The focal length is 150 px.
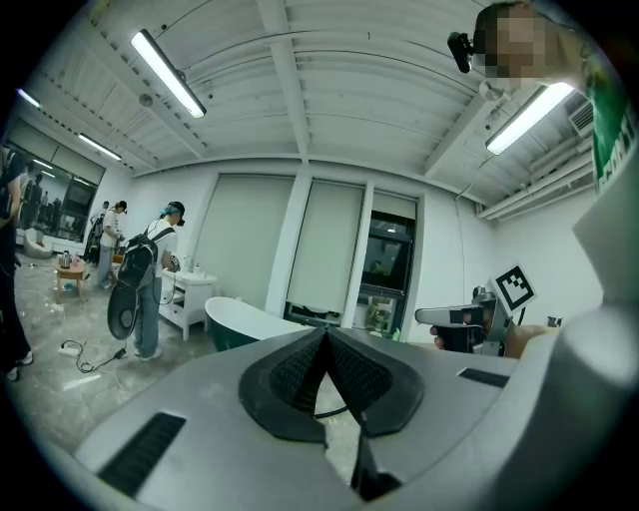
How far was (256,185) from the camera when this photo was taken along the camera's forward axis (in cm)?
214.9

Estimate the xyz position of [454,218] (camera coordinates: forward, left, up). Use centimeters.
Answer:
(174.5, -191.0, 54.0)

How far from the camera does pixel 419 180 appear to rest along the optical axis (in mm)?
1741

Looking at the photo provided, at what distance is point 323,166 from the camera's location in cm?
195.7

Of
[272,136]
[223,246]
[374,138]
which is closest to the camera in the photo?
[374,138]

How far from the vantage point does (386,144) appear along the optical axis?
1.536 meters

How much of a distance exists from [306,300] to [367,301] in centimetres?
86.1

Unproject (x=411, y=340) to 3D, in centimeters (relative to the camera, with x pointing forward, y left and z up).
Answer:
(155.7, -109.5, -105.8)

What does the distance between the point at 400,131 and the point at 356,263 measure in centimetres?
164.2

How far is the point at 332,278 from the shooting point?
193.8 cm

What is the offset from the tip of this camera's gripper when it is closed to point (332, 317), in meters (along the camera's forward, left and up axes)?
(1.888, -0.131, -0.818)

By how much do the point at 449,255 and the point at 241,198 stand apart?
316.4 cm

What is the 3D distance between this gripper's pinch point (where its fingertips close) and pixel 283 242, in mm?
1854

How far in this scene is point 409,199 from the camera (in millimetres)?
1999

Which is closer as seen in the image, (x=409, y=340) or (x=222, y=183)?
(x=409, y=340)

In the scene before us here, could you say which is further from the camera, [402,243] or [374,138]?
[402,243]

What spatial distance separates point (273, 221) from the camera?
204.4 centimetres

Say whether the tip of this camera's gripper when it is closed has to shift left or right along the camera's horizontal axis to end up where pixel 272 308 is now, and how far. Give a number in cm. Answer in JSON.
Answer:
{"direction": "left", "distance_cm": 64.2}

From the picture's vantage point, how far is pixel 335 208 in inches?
81.06

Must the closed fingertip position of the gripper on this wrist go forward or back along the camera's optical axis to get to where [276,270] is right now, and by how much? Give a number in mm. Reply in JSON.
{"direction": "forward", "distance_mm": 1723}

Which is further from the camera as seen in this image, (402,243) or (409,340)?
(402,243)

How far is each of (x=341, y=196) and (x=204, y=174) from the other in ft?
8.075

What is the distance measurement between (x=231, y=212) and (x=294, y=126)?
1.547 metres

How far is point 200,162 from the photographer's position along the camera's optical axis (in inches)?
78.64

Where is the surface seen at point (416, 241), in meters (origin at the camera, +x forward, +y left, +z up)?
(1.909, -1.313, 0.199)

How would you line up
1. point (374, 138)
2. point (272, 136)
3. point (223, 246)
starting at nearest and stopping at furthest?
point (374, 138)
point (272, 136)
point (223, 246)

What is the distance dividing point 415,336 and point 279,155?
3.003 m
